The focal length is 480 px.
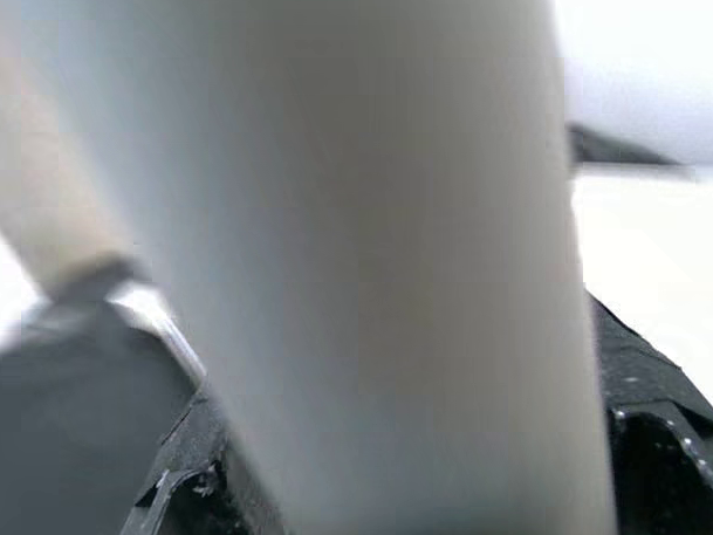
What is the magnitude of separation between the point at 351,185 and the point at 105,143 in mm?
25

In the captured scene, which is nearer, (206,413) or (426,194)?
(426,194)

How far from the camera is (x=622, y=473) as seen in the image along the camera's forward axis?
6.3cm

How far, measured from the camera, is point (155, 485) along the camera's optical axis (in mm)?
63

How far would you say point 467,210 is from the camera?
4.7cm

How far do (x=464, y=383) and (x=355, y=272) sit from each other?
19 mm

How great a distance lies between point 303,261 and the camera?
0.152ft

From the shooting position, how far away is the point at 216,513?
6.2cm

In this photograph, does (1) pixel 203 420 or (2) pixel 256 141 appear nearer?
(2) pixel 256 141

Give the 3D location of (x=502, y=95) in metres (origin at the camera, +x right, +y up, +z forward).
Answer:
(0.014, 0.017, 0.045)

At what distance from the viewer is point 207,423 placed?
6.7 cm

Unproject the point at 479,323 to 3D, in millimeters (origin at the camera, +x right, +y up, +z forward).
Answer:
(13, -6, 51)

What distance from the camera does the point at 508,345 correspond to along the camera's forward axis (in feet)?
0.175

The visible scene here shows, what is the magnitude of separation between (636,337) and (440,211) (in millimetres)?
43

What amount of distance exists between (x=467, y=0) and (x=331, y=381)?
4.0 cm

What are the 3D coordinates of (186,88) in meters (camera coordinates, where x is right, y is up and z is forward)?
(-0.015, 0.016, 0.041)

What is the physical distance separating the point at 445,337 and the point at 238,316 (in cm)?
2.3

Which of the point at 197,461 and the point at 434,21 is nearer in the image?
the point at 434,21

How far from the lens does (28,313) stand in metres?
0.501

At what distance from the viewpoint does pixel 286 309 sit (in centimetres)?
4.9
